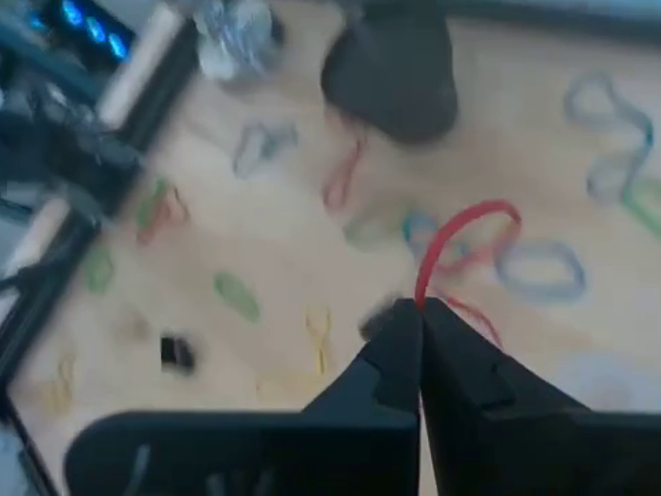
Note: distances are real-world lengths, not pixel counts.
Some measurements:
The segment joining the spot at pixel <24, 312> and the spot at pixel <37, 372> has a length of 9.6 cm.
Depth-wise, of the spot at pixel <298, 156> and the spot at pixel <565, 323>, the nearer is the spot at pixel <565, 323>.
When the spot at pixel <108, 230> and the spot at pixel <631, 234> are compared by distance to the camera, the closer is the spot at pixel <631, 234>.
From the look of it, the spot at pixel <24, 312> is 71.1 cm from the camera.
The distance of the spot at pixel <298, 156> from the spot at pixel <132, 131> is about 31.7 cm.
